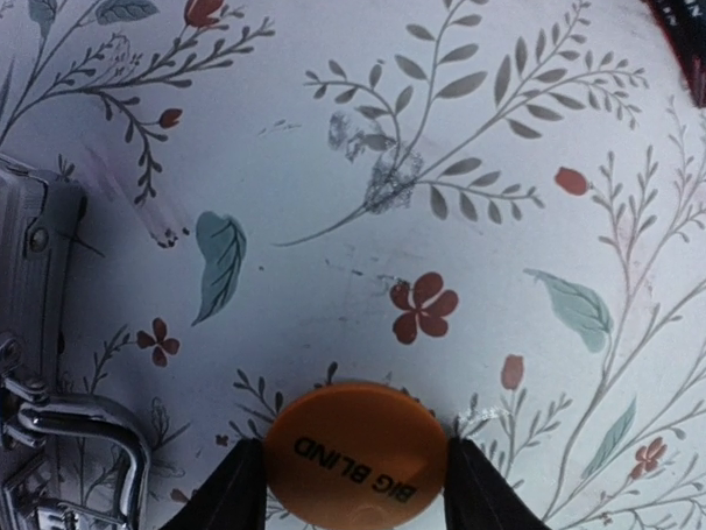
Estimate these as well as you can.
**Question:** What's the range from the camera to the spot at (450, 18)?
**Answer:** About 8.1 centimetres.

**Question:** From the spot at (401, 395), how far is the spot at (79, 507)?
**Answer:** About 10.5 centimetres.

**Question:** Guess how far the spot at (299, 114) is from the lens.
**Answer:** About 8.6 centimetres.

